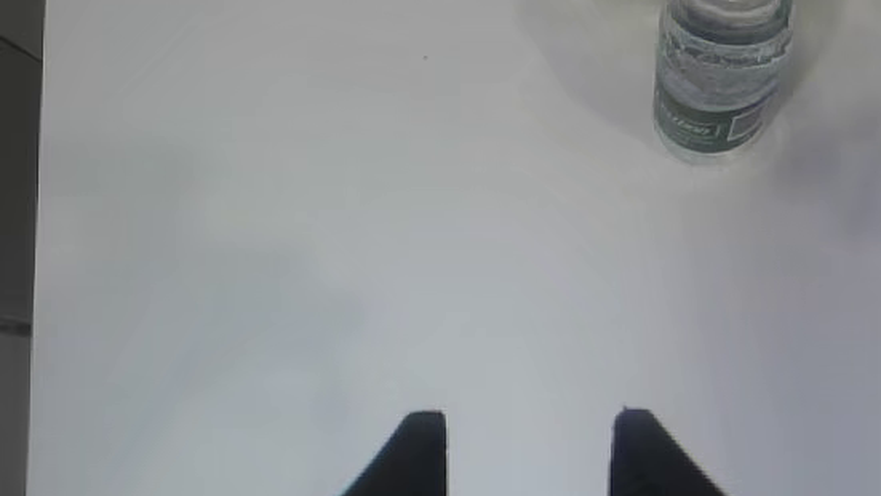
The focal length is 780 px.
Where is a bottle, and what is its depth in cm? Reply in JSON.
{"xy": [726, 18], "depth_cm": 31.3}
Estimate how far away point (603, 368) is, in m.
0.427
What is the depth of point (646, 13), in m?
0.472
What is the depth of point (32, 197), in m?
1.129
